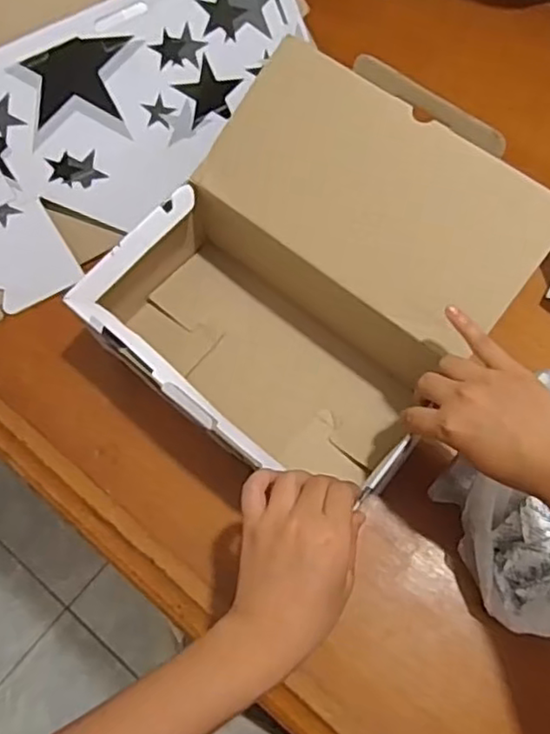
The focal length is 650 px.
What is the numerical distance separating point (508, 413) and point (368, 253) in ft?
0.608

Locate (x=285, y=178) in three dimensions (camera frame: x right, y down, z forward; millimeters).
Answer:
(10, -156, 535)

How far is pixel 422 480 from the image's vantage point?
542 millimetres

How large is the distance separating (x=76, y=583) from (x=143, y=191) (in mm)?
903

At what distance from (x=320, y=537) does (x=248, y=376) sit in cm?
22.7

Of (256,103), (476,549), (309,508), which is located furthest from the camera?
(256,103)

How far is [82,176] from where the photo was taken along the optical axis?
605mm

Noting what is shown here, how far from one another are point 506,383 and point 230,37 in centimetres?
40.9

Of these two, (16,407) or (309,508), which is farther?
(16,407)

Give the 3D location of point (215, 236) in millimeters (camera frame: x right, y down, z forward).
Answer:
(-55, -125, 624)

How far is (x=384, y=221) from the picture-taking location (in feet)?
1.704

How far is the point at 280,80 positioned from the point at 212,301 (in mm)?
209

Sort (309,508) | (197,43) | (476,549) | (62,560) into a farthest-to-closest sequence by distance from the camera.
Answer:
(62,560) → (197,43) → (476,549) → (309,508)

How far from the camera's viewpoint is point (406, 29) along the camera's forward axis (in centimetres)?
73.5

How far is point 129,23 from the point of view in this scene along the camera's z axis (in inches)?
22.39

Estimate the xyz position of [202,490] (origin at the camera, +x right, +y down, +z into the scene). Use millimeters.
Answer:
(-61, 104, 560)

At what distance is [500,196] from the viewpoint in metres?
0.473

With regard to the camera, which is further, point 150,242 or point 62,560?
point 62,560

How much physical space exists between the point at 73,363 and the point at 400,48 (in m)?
0.507

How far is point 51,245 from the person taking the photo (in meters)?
0.618

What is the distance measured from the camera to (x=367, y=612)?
1.674ft

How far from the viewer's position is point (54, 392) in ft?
1.960

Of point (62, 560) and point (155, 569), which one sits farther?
point (62, 560)
